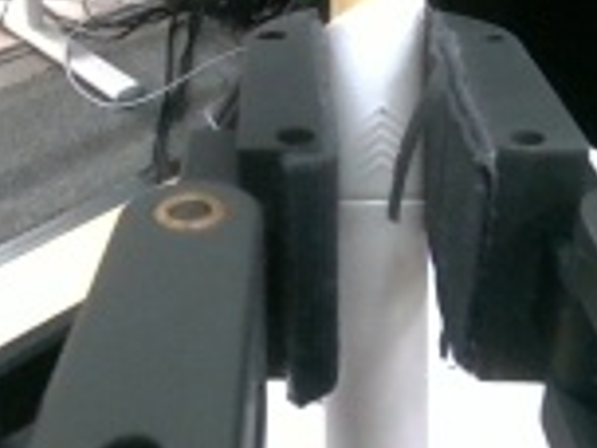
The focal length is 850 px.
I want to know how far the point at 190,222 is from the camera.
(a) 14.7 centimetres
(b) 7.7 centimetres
(b) 7.7 centimetres
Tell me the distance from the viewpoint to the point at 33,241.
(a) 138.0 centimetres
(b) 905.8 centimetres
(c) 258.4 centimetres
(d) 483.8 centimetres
(a) 138.0 centimetres
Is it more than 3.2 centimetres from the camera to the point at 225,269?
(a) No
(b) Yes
(b) Yes
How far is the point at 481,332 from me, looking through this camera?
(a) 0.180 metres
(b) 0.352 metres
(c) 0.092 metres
(c) 0.092 metres
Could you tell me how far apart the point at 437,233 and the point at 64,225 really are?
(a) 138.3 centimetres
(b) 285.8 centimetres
(a) 138.3 centimetres
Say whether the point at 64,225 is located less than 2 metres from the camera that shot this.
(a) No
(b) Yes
(b) Yes
